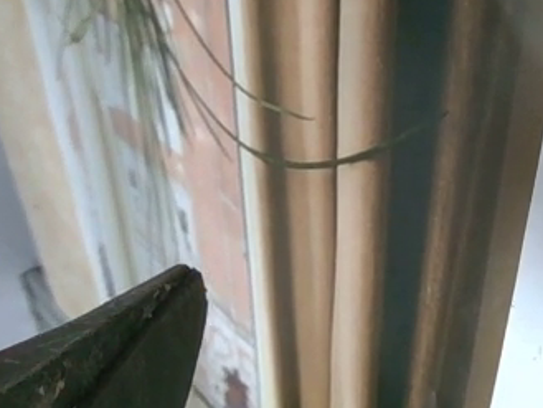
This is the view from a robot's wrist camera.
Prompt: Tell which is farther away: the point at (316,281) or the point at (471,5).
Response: The point at (316,281)

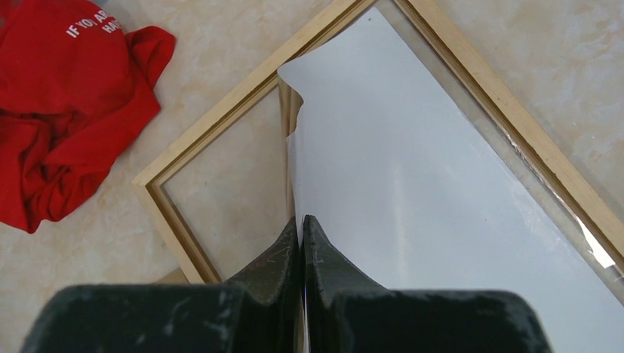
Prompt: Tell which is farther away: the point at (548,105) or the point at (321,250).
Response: The point at (548,105)

